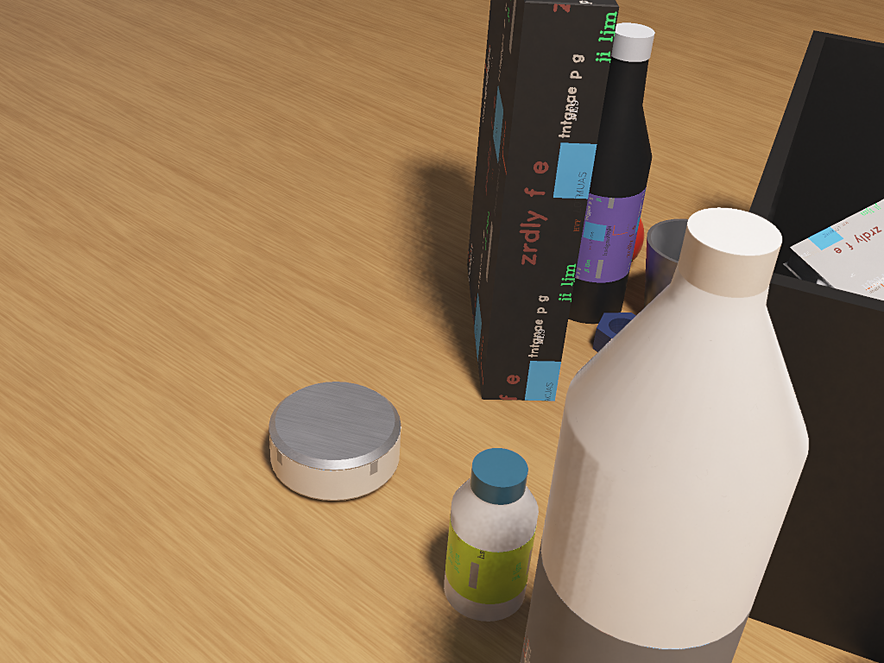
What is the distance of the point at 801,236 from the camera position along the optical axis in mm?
851

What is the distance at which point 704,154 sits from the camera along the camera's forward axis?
1.093m

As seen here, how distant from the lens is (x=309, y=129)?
1085 millimetres

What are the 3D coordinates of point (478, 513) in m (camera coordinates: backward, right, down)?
(-0.542, 0.019, 0.096)

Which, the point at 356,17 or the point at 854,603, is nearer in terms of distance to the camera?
the point at 854,603

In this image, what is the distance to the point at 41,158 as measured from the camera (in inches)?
39.21

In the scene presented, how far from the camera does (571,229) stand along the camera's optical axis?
657 millimetres

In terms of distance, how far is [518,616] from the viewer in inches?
23.00

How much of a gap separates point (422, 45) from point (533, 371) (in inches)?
27.78

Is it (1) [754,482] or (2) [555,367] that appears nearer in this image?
(1) [754,482]

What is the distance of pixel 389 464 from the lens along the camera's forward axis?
0.654 meters

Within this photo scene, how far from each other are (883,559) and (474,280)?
0.383m

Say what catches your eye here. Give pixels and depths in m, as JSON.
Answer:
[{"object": "bottle", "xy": [615, 181], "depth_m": 0.749}]

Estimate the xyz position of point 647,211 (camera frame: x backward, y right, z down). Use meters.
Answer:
(-0.984, 0.198, -0.116)

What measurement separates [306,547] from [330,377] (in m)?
0.164

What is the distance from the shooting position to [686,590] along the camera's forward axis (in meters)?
0.365

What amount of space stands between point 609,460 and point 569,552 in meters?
0.054

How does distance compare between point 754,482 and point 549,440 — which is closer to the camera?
point 754,482
